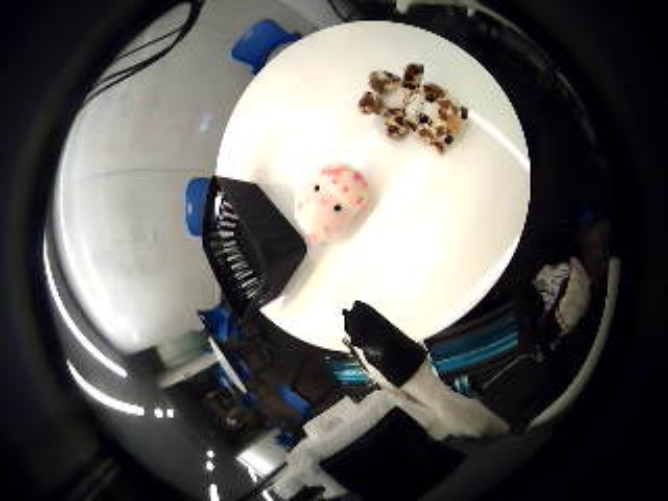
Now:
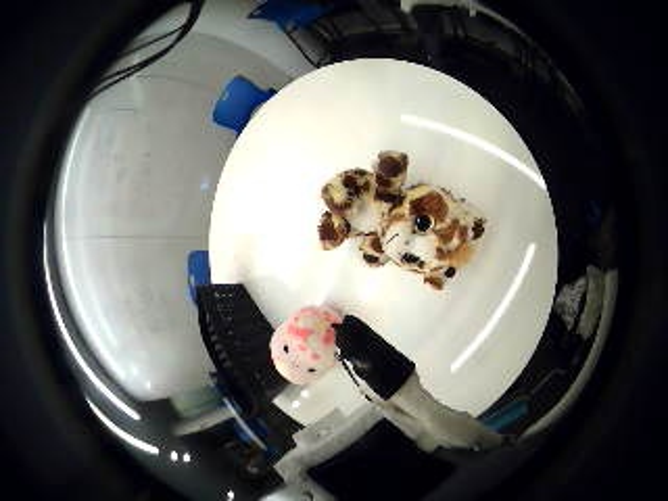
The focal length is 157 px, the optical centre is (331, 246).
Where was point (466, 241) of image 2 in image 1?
[456, 115]
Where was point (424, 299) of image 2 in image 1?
[431, 164]
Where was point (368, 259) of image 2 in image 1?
[392, 131]
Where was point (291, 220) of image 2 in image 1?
[323, 115]
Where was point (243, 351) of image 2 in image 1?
[258, 224]
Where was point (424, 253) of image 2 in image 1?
[432, 113]
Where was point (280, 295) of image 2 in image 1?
[300, 180]
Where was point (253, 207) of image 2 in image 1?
[282, 112]
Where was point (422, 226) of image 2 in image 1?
[431, 99]
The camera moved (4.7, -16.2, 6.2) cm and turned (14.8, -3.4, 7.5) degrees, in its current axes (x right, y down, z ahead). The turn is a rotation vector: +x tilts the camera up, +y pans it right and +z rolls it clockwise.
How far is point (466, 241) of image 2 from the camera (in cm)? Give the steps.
Same point in image 1: (456, 115)
Lens distortion: too large to triangulate
Depth ≈ 10.8 cm
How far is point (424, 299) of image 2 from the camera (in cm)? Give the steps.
Same point in image 1: (431, 164)
Lens distortion: too large to triangulate
Depth ≈ 16.9 cm
